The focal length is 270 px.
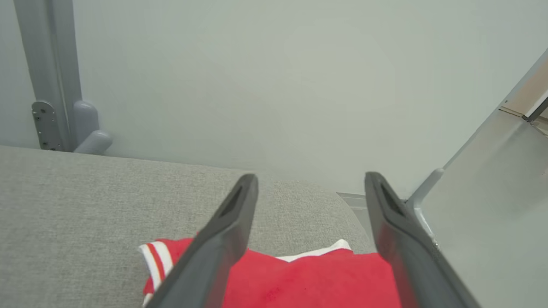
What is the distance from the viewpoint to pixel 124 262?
219 millimetres

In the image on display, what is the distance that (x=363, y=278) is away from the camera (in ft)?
0.68

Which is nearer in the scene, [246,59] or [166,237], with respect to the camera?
[166,237]

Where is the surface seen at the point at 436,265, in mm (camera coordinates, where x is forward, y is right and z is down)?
(63, 41, 28)

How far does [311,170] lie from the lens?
0.76 meters

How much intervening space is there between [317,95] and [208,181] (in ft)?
1.26

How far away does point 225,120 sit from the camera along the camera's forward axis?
2.036 ft

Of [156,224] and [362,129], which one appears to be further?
[362,129]

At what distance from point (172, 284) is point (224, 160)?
629 millimetres

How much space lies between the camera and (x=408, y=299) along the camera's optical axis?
6.4cm

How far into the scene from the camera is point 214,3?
471mm

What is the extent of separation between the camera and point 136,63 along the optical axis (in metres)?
0.52

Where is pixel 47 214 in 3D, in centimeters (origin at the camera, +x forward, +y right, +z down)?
(23.4, -18.8, 5.0)

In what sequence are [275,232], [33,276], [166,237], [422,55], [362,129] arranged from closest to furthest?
[33,276], [166,237], [275,232], [422,55], [362,129]

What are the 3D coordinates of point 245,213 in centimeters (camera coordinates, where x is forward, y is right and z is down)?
(9.4, -1.0, 2.1)

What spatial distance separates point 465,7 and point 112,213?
2.409ft

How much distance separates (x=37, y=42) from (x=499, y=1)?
0.90 metres

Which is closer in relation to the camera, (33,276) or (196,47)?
(33,276)

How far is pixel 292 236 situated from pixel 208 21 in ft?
1.32

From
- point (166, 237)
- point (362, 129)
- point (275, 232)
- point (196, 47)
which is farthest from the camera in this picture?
point (362, 129)

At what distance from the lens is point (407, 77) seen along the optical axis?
0.63 meters

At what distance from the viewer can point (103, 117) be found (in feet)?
1.89

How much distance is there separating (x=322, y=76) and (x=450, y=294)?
0.58m
